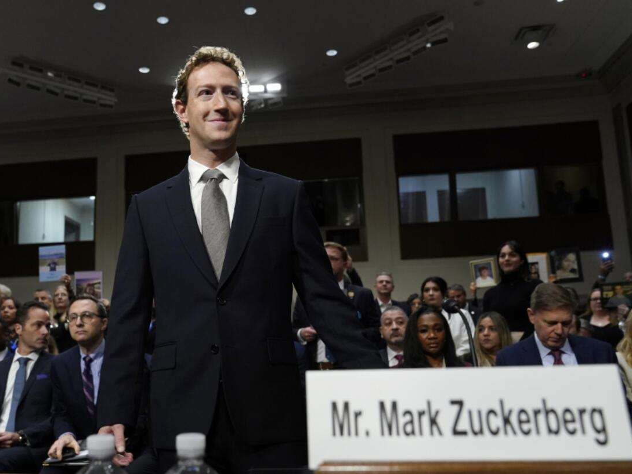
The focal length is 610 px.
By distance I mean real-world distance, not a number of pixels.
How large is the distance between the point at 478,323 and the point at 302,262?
113 inches

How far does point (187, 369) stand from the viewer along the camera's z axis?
4.06 feet

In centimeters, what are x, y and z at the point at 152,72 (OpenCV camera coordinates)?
(-225, -227, 846)

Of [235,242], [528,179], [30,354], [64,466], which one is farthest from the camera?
[528,179]

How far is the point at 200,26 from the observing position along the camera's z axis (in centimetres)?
733

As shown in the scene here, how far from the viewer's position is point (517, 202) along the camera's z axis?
9.36 m

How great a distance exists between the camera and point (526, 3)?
23.2ft

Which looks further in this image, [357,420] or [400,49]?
[400,49]

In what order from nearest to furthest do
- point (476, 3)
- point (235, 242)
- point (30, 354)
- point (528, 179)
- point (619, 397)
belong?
point (619, 397) < point (235, 242) < point (30, 354) < point (476, 3) < point (528, 179)

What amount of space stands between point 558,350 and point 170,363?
90.8 inches

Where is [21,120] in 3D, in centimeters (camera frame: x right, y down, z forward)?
(-475, -187, 989)

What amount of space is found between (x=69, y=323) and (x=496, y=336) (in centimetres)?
262

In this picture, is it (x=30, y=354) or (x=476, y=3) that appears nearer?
(x=30, y=354)

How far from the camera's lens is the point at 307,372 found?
2.39ft

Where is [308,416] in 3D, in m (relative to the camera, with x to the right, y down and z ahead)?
(-0.01, 0.21, 0.70)

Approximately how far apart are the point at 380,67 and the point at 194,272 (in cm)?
714

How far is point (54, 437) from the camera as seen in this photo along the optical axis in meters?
3.50

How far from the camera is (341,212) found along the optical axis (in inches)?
380

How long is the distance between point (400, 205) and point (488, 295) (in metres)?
5.07

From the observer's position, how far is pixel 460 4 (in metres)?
7.03

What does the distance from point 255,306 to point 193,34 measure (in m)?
6.88

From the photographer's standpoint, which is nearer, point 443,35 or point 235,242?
point 235,242

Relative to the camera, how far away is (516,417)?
2.20 ft
